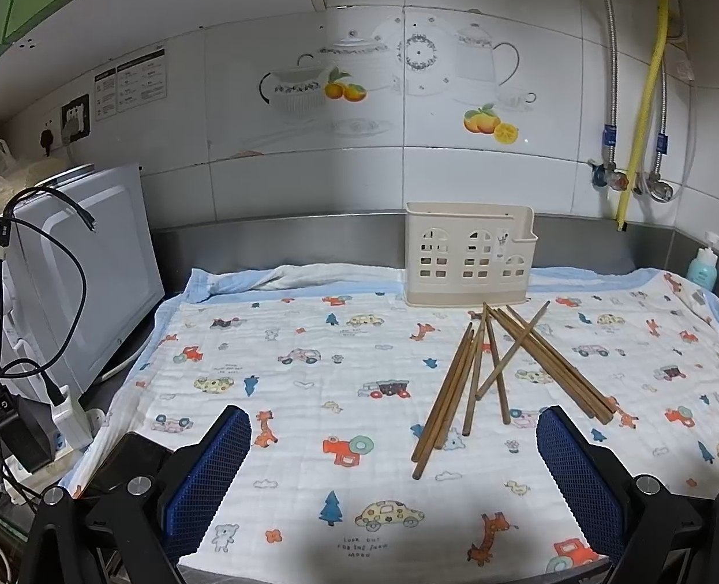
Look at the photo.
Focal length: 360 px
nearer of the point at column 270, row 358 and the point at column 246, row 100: the point at column 270, row 358
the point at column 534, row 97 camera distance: 495 millimetres
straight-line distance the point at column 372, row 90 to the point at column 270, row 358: 429 millimetres
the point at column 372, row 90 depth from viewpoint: 503 millimetres
